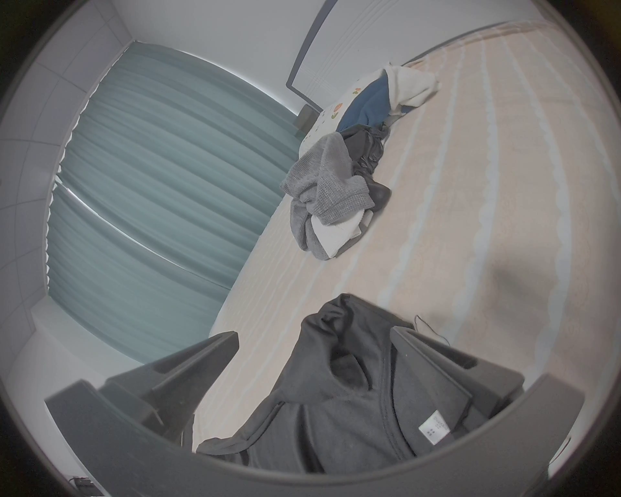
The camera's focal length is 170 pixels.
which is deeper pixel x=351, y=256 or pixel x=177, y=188 Pixel x=177, y=188 is farther.
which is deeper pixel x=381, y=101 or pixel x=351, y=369 Pixel x=381, y=101 is farther.
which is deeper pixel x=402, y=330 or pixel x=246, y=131 Pixel x=246, y=131 is farther.
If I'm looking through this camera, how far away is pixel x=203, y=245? About 132 cm from the camera.
